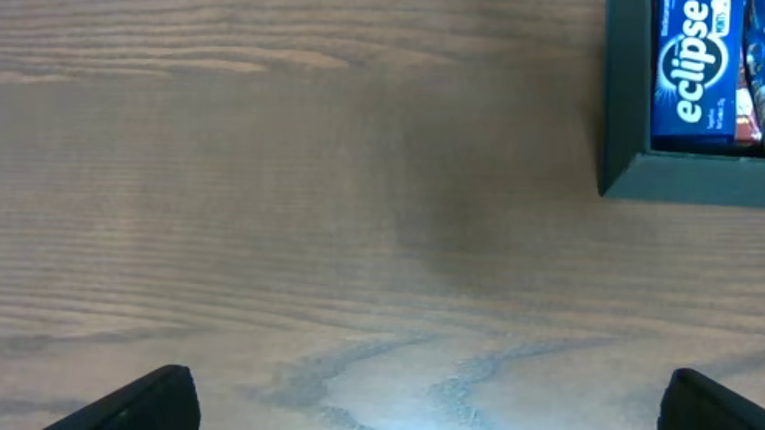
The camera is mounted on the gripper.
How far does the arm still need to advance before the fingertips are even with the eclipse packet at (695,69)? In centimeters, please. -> It's 18.1 centimeters.
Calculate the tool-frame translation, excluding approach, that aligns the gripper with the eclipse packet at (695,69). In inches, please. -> To center the eclipse packet at (695,69) on the tool axis, the gripper moves 5.2 inches to the right and 1.2 inches up.
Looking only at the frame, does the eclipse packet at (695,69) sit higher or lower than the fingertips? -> In the frame, the eclipse packet at (695,69) appears higher than the fingertips.
